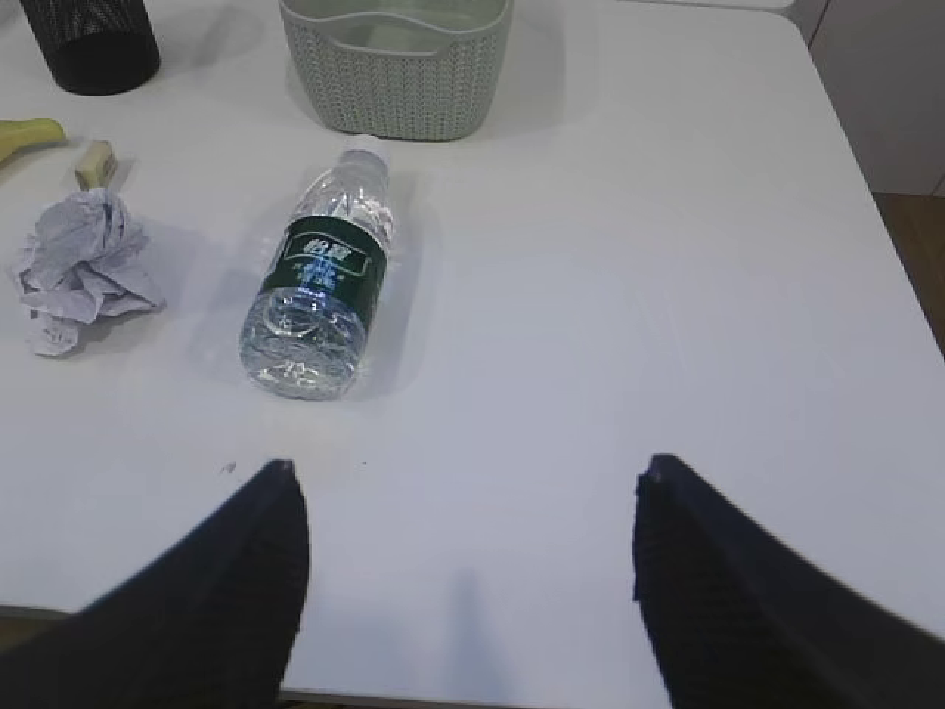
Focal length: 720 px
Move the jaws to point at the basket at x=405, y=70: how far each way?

Move the gripper 0.033 meters left and 0.030 meters up.

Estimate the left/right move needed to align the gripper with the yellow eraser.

Estimate: 0.230 meters left.

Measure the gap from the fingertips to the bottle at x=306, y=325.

Roughly 0.246 meters.

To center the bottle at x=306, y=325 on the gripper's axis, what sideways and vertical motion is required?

The alignment correction needed for the bottle at x=306, y=325 in the tool frame is 0.075 meters left and 0.072 meters down.

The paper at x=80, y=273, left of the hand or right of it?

My answer: left.

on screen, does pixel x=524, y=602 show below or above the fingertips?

Pixel x=524, y=602 appears below the fingertips in the image.

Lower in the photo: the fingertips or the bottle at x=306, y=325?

In the photo, the fingertips appear lower than the bottle at x=306, y=325.

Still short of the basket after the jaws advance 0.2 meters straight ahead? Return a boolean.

True

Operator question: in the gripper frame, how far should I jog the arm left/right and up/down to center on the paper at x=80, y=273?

To center the paper at x=80, y=273 on the tool axis, the gripper moves 0.198 meters left and 0.060 meters down.

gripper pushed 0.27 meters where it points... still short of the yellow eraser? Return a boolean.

True

